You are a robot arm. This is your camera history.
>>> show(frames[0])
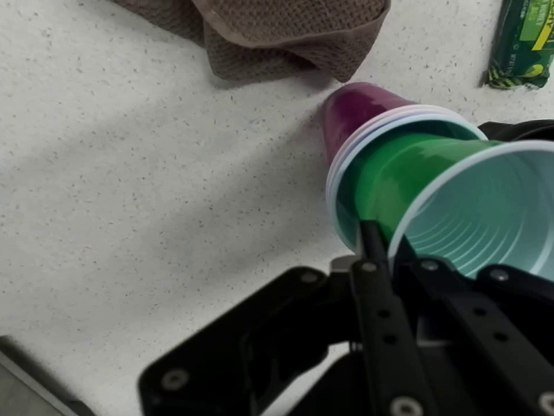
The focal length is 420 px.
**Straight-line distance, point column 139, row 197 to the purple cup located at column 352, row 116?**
Roughly 0.201m.

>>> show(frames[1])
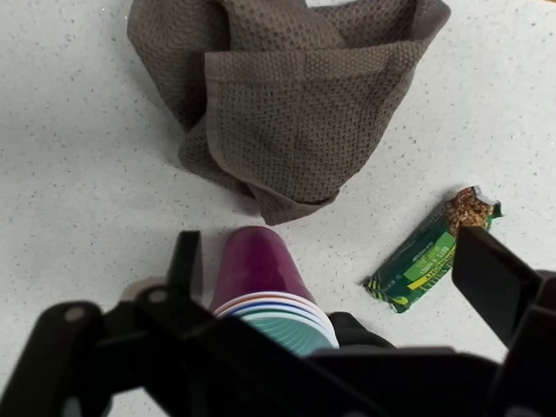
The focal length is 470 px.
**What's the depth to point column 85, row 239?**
Roughly 0.399m.

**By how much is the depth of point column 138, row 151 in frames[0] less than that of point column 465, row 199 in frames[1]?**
0.066m.

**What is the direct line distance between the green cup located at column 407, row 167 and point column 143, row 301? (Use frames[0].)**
Roughly 0.327m.

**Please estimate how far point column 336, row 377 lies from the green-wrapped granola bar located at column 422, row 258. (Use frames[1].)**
Roughly 0.350m.

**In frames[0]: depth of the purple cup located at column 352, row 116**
Roughly 0.246m.

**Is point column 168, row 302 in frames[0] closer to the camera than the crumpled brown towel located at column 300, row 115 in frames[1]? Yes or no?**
No.

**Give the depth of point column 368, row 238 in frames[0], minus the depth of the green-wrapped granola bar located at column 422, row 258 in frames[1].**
-0.266m.

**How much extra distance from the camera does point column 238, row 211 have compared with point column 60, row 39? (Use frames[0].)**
Roughly 0.078m.

